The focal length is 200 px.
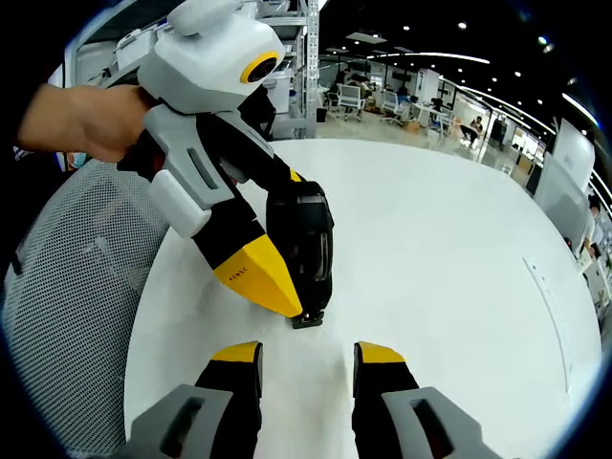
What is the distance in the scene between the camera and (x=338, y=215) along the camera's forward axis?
0.861 feet

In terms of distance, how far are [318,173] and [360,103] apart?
4810 mm

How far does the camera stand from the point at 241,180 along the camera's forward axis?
0.169 metres

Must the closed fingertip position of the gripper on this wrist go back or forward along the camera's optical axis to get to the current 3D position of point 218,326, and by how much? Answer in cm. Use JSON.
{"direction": "forward", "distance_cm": 3.0}

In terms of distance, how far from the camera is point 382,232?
0.240m

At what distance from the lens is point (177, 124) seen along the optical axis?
72mm

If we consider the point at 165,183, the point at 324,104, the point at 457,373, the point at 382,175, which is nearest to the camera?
the point at 165,183

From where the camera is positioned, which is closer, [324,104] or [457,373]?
[457,373]

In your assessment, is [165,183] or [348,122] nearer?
[165,183]

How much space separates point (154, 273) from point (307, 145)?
0.431 meters

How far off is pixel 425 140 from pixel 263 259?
439.4 cm

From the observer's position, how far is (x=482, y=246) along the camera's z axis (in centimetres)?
22.6

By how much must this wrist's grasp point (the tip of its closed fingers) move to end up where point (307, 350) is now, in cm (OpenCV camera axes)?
(-0.5, 2.3, 2.0)

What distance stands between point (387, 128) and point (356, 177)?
13.518 feet

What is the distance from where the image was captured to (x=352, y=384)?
0.408 ft

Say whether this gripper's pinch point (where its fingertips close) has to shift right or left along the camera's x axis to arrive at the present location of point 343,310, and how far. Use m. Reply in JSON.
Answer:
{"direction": "right", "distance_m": 0.027}

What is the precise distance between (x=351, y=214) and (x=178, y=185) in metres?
0.225

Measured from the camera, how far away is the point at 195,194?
0.072 m

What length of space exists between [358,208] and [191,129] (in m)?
0.233

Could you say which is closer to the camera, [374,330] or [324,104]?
[374,330]

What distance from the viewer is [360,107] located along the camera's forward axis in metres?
3.875

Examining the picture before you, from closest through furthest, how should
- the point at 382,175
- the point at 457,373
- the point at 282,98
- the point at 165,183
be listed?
the point at 165,183
the point at 457,373
the point at 382,175
the point at 282,98

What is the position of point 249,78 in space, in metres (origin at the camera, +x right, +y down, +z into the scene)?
(-0.032, -0.090, 0.079)

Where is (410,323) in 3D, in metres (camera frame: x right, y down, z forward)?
(0.093, 0.073, 0.158)

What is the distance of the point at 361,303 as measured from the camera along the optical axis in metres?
0.175

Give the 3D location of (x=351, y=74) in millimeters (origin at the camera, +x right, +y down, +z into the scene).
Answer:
(1071, -4255, 3650)

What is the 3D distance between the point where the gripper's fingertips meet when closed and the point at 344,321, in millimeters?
46
